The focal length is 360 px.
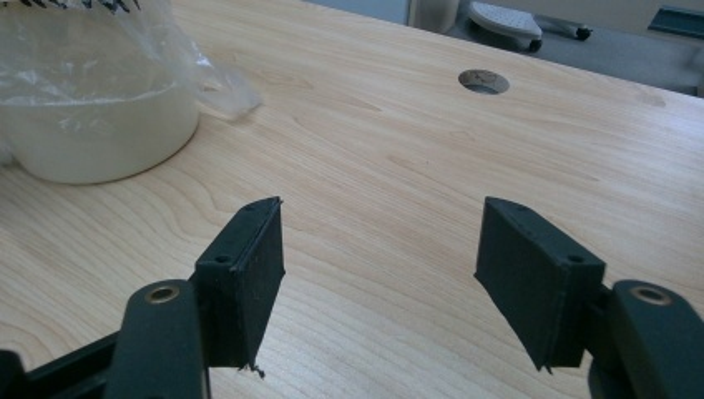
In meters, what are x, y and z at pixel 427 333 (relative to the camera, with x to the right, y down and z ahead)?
(0.038, 0.067, 0.181)

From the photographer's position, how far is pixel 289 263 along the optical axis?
208 millimetres

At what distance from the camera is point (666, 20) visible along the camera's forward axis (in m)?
1.069

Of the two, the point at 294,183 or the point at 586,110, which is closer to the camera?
the point at 294,183

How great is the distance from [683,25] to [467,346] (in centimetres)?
139.5

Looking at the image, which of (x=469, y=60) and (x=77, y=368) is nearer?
(x=77, y=368)

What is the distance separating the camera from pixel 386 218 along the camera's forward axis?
0.232 m

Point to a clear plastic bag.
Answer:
(100,59)

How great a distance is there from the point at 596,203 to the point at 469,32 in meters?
1.884

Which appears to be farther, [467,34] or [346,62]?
[467,34]

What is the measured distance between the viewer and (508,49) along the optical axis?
1736mm

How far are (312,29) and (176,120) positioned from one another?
0.247 metres

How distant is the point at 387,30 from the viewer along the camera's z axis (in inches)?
17.33

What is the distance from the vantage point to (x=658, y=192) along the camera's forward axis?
9.95 inches

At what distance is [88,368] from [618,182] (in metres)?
0.313

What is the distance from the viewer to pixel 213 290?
0.070 m

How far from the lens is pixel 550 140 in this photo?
293mm

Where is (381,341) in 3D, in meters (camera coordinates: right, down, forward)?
(0.015, 0.070, 0.178)
